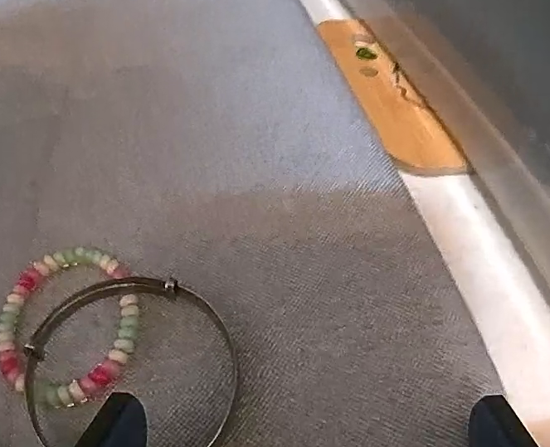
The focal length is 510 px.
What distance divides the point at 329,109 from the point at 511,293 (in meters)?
0.104

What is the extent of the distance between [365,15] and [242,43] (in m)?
0.089

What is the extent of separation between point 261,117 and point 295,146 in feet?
0.079

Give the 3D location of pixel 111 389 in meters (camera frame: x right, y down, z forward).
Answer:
(-0.046, 0.045, 0.132)

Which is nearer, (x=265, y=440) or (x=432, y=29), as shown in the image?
(x=265, y=440)

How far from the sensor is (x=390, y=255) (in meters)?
0.160

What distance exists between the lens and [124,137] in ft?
0.690

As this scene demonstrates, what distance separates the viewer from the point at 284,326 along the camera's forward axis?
0.476 ft

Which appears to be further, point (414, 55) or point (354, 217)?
point (414, 55)

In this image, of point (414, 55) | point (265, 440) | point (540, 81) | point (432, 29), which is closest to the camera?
point (265, 440)

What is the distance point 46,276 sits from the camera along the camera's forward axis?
0.160 metres

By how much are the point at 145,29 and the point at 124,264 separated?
7.00 inches

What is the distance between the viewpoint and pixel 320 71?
0.230 m

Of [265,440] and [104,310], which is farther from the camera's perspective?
[104,310]

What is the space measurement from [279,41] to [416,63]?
0.229 feet

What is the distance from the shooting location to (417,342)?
5.47 inches

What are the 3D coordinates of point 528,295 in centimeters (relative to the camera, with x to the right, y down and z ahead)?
(9.0, 2.5, 16.4)

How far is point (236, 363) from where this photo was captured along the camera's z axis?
0.137 m

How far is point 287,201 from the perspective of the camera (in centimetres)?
17.7

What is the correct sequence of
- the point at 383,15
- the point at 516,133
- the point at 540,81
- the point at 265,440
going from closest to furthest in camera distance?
the point at 265,440
the point at 540,81
the point at 516,133
the point at 383,15

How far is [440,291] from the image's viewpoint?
15.0cm

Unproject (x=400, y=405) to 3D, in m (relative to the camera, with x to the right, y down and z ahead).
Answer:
(0.033, 0.048, 0.127)

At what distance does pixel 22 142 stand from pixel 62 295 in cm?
9.7
